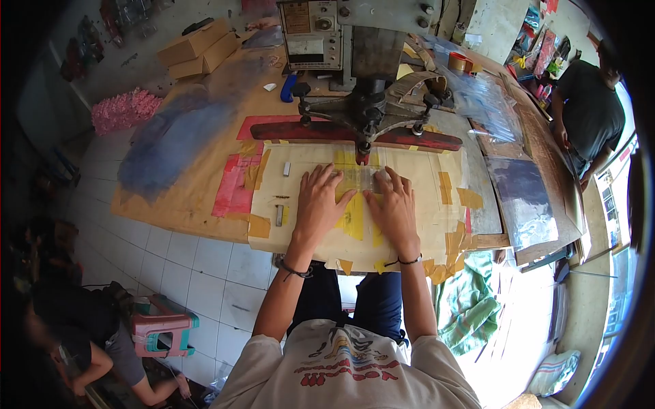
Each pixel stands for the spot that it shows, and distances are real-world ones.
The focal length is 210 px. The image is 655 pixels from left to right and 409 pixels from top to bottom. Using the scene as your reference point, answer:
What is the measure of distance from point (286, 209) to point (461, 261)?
402 millimetres

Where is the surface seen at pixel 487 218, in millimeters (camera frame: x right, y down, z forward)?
(401, 42, 395)

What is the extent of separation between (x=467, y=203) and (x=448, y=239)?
11.2 cm

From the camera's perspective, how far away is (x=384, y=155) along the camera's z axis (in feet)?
1.538

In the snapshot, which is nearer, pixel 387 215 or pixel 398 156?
pixel 387 215

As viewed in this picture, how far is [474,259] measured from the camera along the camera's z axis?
106.3 cm

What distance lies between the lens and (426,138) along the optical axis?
0.409m

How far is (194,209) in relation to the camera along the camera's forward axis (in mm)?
425

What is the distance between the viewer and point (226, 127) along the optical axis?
1.709 feet

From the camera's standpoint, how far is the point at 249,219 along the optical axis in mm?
412

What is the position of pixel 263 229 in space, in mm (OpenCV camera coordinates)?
(-119, 57, 405)

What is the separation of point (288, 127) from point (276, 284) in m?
0.318

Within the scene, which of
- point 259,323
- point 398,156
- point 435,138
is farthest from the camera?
point 398,156

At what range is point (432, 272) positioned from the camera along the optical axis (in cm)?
39.0

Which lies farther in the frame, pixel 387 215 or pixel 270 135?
pixel 270 135

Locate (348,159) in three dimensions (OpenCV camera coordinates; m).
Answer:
(0.057, -0.095, 0.470)

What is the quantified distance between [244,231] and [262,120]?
31.2 cm

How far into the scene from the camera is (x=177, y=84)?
665 millimetres

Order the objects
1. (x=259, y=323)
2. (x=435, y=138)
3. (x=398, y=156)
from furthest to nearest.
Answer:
(x=398, y=156) > (x=435, y=138) > (x=259, y=323)

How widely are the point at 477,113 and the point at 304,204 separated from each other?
640 mm

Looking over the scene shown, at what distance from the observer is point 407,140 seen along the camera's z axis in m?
0.418

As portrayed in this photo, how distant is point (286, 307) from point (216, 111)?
1.908 feet

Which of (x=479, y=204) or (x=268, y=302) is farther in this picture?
(x=479, y=204)
